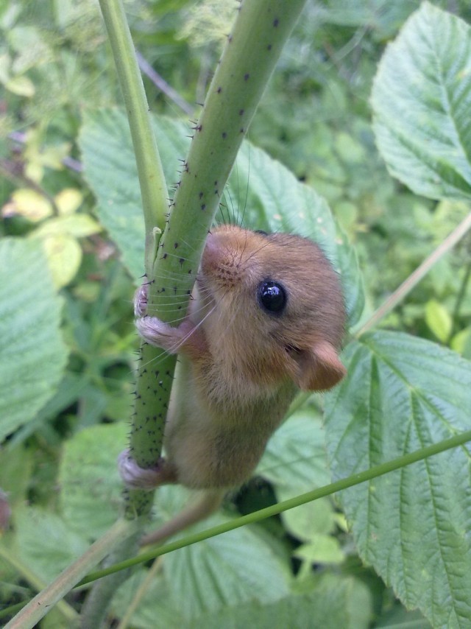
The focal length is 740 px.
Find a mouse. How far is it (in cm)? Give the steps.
Position in the image: (240, 362)
Opposite edges: (158, 540), (297, 236)
Size in the image = √((297 - 158)² + (540 - 236)²) = 334 px
Physical size ≈ 4.8 cm
Depth = focal length × physical size / size in the image = 740 × 4.8 / 334 = 10.6 cm
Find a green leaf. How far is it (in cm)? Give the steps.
Position in the image: (243, 195)
Opposite edges: (82, 151), (351, 250)
Size in the image = √((351 - 82)² + (250 - 151)²) = 287 px
Physical size ≈ 4.8 cm
Depth = focal length × physical size / size in the image = 740 × 4.8 / 287 = 12.4 cm
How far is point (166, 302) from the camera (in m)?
0.085
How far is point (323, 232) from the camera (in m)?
0.124
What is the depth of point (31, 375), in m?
0.120
